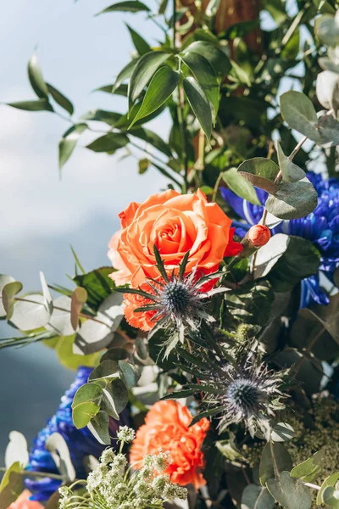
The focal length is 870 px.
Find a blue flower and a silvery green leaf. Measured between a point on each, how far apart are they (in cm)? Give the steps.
Blue flower: at (70, 436), depth ≈ 67.6 cm
Silvery green leaf: at (288, 166), depth ≈ 50.7 cm
Offset across the image ≈ 24.2 cm
Depth offset = 67.6 − 50.7 = 16.9 cm
Total distance = √(offset across the image² + depth offset²) = √(24.2² + 16.9²) = 29.5 cm
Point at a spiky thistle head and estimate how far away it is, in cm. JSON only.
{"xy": [170, 300], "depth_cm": 51.9}
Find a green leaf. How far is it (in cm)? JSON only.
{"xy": [204, 77], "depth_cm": 60.2}
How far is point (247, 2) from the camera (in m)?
0.850
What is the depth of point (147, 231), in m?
0.554
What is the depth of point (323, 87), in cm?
49.9
